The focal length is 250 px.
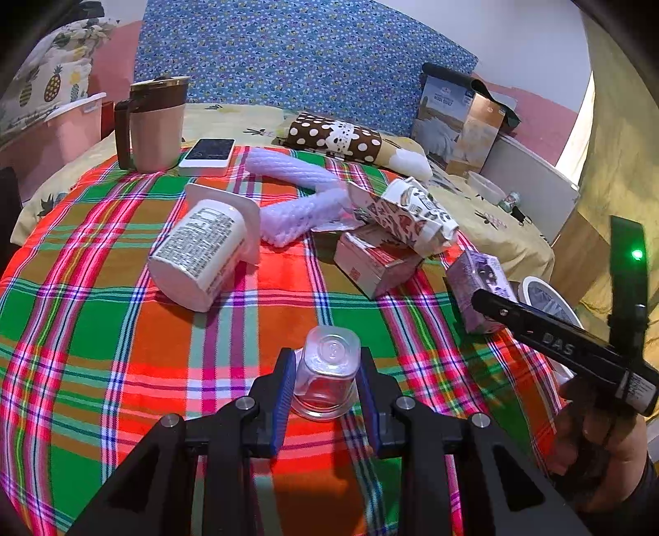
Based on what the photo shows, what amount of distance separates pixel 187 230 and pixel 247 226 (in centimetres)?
4.1

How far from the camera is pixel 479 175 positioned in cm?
108.1

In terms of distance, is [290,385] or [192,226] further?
[192,226]

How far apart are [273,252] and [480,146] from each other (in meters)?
1.397

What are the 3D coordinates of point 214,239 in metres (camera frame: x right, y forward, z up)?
(-0.064, 0.133, 0.028)

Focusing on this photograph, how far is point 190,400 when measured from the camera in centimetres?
11.2

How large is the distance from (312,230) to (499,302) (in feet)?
0.541

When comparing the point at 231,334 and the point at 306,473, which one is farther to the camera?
the point at 231,334

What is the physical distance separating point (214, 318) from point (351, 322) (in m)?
0.094

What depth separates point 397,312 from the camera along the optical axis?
199 mm

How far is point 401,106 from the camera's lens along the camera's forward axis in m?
1.160

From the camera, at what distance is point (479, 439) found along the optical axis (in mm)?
54

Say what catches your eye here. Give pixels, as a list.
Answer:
- small clear plastic cup (328, 371)

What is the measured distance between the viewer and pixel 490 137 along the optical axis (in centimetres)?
97.5

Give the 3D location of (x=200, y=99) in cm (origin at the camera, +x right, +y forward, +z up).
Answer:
(-64.3, 89.9, 97.0)

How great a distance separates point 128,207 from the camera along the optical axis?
194 millimetres

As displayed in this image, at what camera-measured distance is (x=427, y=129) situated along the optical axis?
1.138m

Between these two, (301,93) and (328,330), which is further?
(301,93)
